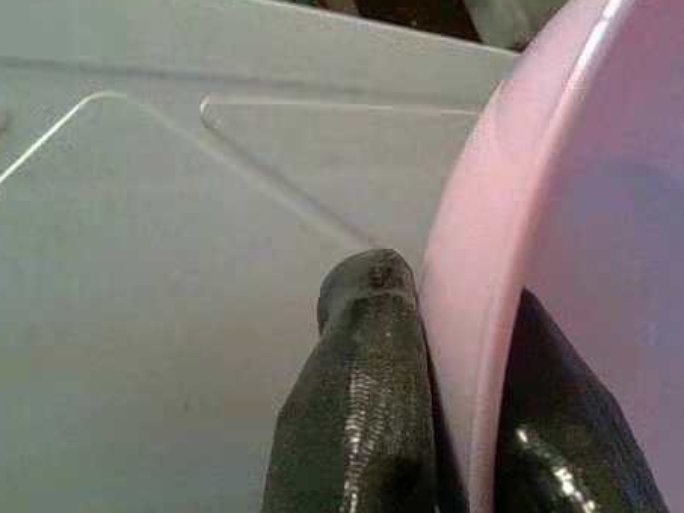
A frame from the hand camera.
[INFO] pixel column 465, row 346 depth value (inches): 2.5
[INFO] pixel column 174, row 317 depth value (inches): 4.7
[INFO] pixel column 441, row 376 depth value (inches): 2.6
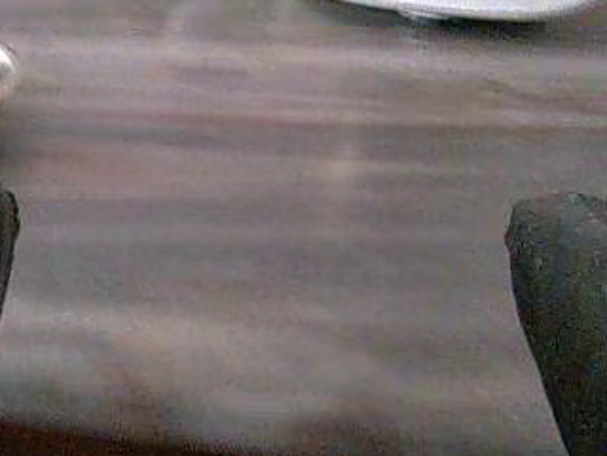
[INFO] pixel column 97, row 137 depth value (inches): 13.3
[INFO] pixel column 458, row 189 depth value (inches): 13.2
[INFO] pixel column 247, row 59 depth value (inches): 18.1
